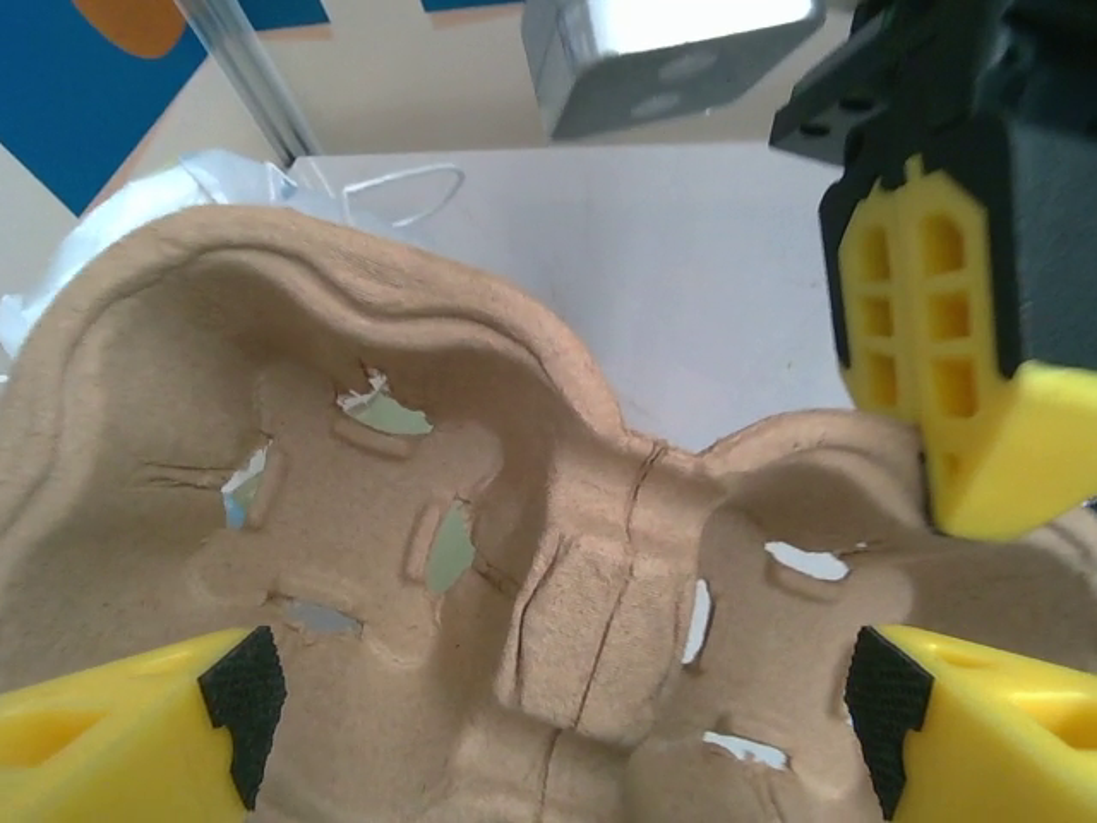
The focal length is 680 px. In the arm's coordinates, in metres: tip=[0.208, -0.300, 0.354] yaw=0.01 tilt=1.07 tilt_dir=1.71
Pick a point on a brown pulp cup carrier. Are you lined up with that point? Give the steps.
Brown pulp cup carrier: pixel (527, 693)
Going straight down, the gripper lands at: (589, 693)
Offset right in the image ≈ -0.010 m
Offset up in the image ≈ -0.001 m
Image right, in the arm's axes = (cos(yaw), sin(yaw)) = (cos(0.01), sin(0.01)) = (1.000, 0.010)
Image up, in the arm's axes = (-sin(yaw), cos(yaw)) = (-0.010, 1.000)
Move = offset right × image right + offset up × image up = -0.010 × (1.000, 0.010) + (-0.001) × (-0.010, 1.000) = (-0.010, -0.001) m
Target = tip + move = (0.208, -0.300) + (-0.010, -0.001) = (0.198, -0.301) m
Distance to move = √((-0.010)² + (-0.001)²) = 0.010 m
Lined up (within 0.02 m)? 0.010 < 0.02, so yes
